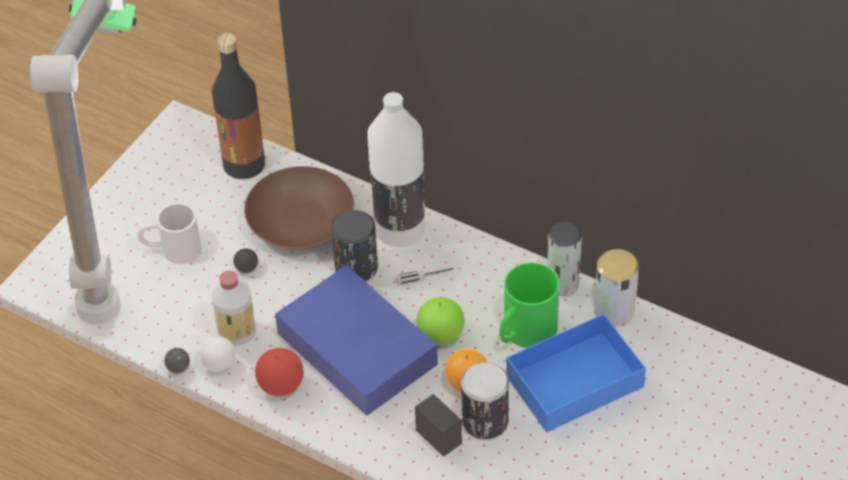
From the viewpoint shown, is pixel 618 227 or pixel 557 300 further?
pixel 618 227

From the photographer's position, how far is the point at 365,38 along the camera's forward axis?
383.6cm

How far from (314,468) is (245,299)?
3.180ft

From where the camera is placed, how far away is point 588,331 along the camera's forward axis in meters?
3.257

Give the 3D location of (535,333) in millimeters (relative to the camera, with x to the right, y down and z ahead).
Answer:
(179, 150, 3238)

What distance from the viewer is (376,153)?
3259 mm

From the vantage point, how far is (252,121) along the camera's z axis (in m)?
3.436

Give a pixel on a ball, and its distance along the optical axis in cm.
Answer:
(177, 360), 322.3 cm

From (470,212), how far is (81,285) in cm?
102.4

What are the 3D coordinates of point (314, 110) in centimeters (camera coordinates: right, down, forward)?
(-22.2, -26.3, 408.4)

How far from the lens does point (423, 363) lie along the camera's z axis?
321.4 cm

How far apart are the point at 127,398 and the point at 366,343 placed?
1.173 metres

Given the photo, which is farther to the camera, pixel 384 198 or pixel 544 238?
pixel 544 238

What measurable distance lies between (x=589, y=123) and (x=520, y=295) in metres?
0.496

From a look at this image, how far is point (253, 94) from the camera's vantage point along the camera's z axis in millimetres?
3401

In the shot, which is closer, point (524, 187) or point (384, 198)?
point (384, 198)

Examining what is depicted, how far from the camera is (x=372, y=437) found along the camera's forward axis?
3.161 meters

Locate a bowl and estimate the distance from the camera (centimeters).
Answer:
(296, 206), 347.8 centimeters

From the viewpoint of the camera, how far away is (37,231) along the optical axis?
14.959ft
